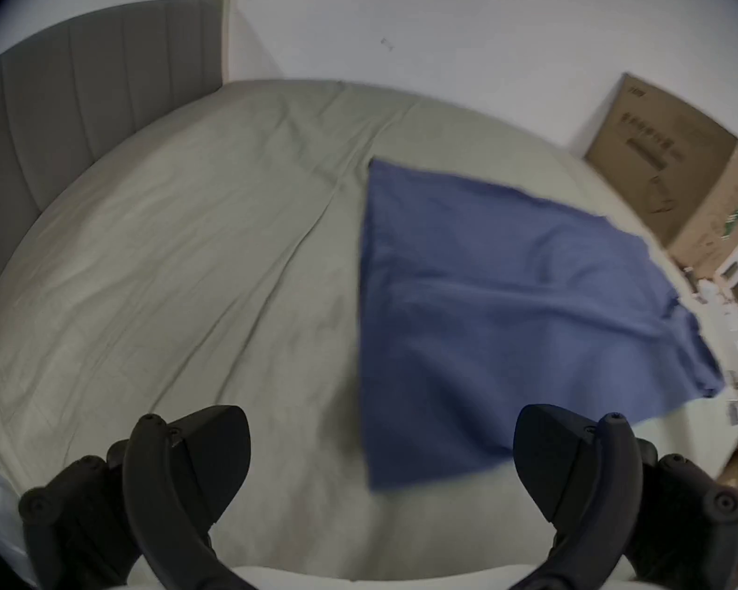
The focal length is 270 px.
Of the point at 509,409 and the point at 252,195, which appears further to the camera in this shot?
the point at 252,195

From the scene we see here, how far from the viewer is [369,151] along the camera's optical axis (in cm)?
34.0

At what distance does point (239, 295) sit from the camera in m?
0.180

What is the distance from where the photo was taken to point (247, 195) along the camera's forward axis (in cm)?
24.7

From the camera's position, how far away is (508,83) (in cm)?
66.4

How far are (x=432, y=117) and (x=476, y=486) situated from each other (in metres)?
0.677

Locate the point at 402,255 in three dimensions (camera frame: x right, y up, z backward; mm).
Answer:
(28, 34, -224)

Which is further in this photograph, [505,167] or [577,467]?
[505,167]

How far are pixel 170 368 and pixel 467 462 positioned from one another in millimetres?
195

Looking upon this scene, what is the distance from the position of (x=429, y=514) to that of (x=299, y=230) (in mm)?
233

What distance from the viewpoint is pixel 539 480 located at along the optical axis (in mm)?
59

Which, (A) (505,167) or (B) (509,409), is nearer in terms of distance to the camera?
(B) (509,409)

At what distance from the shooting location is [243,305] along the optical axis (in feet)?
0.576

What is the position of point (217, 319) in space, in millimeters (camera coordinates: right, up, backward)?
(-105, -17, -166)

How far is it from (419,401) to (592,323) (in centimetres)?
20.8

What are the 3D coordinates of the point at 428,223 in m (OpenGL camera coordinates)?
(0.060, 0.073, -0.258)

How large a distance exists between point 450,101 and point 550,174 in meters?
0.516

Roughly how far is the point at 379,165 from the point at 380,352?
0.824 feet

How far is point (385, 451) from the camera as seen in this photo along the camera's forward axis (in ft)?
0.437

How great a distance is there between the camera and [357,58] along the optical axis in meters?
0.668

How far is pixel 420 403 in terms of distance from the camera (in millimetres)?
151

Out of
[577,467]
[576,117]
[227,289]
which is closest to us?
[577,467]

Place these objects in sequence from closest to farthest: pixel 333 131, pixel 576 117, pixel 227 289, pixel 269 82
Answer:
pixel 227 289 < pixel 333 131 < pixel 269 82 < pixel 576 117
